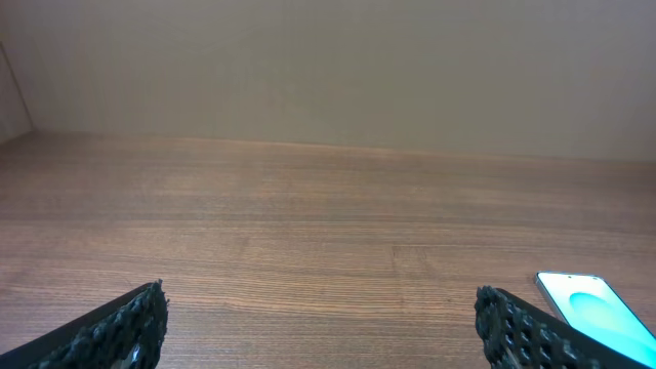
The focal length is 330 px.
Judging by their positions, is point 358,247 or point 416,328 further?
point 358,247

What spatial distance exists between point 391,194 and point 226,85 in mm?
343

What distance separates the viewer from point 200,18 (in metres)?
0.527

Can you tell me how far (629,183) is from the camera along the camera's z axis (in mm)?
563

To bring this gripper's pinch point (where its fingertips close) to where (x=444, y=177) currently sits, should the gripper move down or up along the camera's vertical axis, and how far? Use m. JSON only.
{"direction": "up", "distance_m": 0.046}

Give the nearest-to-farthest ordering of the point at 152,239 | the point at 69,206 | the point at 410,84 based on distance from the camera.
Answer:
1. the point at 152,239
2. the point at 69,206
3. the point at 410,84

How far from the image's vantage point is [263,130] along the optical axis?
0.623 m

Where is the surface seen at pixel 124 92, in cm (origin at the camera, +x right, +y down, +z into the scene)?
(-36.6, -16.6, 59.0)

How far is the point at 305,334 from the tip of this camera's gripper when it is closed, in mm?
207

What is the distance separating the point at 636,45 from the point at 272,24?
596 mm

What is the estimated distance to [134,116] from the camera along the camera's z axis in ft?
2.008

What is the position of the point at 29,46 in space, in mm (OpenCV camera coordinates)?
(-502, -233, 552)

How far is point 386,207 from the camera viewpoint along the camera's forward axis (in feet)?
1.500

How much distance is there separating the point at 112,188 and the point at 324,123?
35.2cm

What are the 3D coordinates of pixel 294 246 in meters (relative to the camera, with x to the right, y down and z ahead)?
(-0.039, 0.069, 0.377)

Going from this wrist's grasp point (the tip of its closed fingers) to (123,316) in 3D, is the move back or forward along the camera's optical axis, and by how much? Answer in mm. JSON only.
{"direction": "back", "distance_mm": 19}

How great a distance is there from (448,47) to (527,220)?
0.301 metres

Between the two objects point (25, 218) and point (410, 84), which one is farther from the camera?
point (410, 84)

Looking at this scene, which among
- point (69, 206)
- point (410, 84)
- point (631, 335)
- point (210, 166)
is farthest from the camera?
point (410, 84)

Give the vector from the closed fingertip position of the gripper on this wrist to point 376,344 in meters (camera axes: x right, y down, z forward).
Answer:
(0.041, 0.099, 0.181)

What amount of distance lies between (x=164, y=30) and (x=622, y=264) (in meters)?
0.715

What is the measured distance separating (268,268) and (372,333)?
125 mm

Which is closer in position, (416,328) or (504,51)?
(416,328)

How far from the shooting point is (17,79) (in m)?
0.580

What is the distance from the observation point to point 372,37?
538 mm

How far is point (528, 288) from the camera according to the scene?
1.116 ft

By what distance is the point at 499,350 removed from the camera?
88 mm
